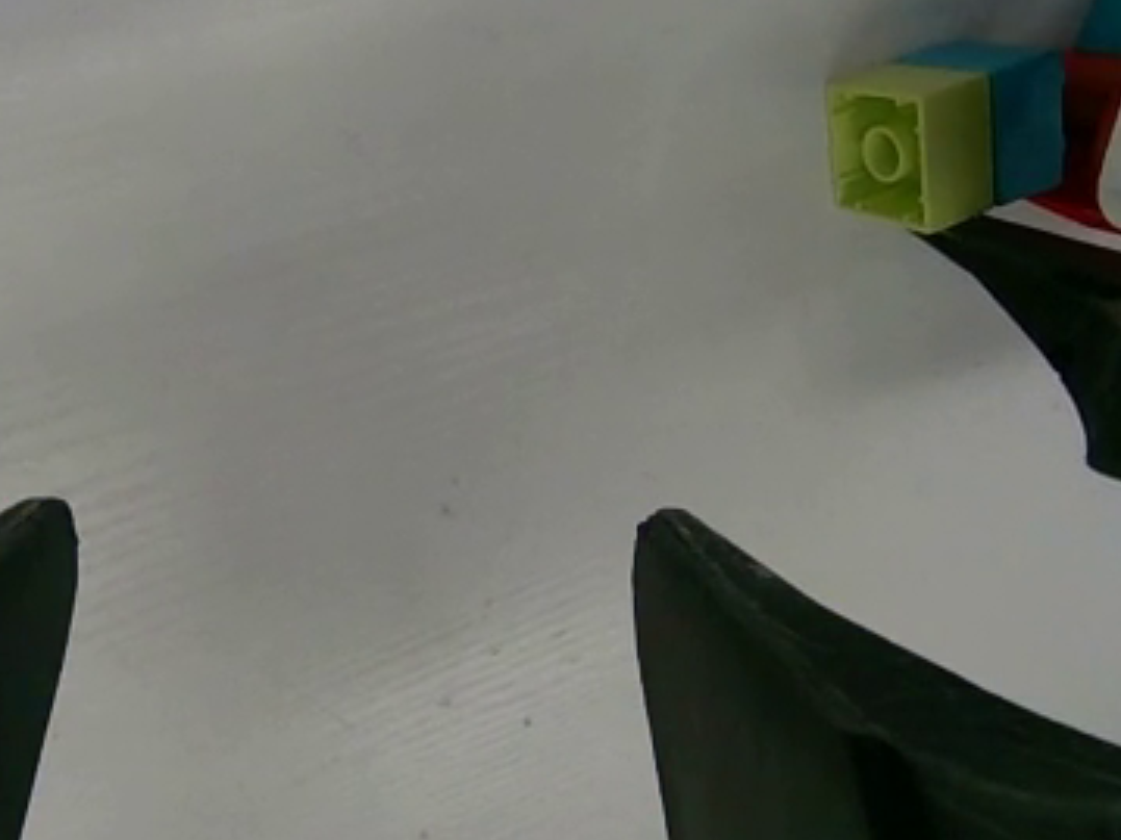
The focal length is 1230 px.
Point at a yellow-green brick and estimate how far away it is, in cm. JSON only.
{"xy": [907, 123], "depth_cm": 27.0}
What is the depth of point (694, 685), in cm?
11.7
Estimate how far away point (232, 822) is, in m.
0.293
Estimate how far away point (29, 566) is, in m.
0.133
